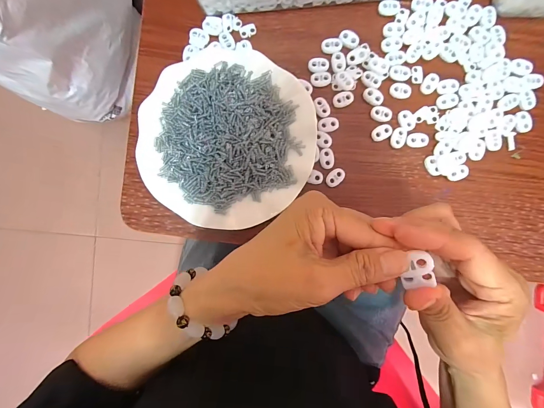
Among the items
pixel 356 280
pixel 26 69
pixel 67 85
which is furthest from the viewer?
pixel 67 85

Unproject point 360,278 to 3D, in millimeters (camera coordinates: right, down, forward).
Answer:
(52, 44, 164)

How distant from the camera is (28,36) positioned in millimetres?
437

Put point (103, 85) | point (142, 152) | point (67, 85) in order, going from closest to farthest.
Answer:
1. point (142, 152)
2. point (67, 85)
3. point (103, 85)

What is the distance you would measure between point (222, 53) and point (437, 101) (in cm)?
24.0

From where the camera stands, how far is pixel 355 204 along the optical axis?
314mm

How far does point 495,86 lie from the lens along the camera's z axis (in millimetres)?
301

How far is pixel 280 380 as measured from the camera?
368 millimetres

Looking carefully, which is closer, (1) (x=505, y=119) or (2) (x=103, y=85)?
(1) (x=505, y=119)

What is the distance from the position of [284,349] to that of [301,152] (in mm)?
269

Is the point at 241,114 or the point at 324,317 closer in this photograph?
the point at 241,114

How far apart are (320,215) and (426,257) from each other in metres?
0.07

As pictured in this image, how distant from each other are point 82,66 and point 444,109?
64.9 cm

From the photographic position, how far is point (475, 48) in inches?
11.88

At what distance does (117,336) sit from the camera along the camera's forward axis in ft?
0.75

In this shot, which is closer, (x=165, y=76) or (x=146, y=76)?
(x=165, y=76)

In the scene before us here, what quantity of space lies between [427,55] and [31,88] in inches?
27.62

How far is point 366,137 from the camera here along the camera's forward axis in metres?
0.31

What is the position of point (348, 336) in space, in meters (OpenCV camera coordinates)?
(0.112, 0.194, 0.412)

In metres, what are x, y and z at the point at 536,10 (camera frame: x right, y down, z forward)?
(0.272, -0.199, 0.289)

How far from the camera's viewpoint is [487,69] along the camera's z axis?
301 mm

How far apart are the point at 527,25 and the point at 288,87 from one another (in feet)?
0.88

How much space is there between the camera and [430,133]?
30.8 cm
